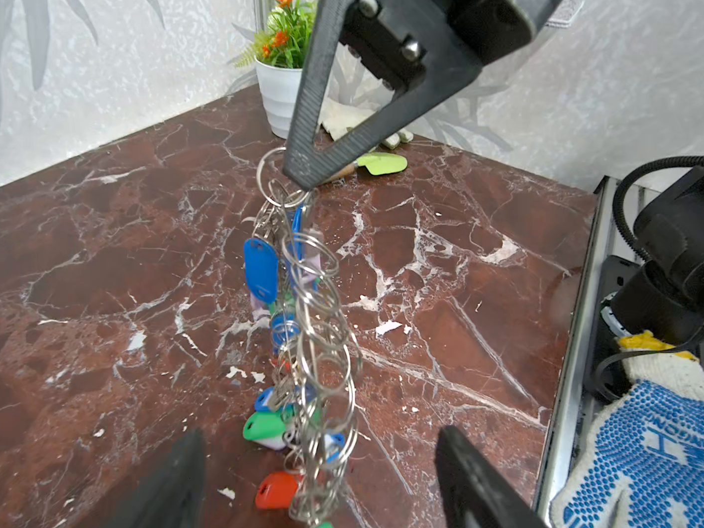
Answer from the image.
How much space is there between your fingertips and the red tag seen at 278,488? [cm] 17.0 cm
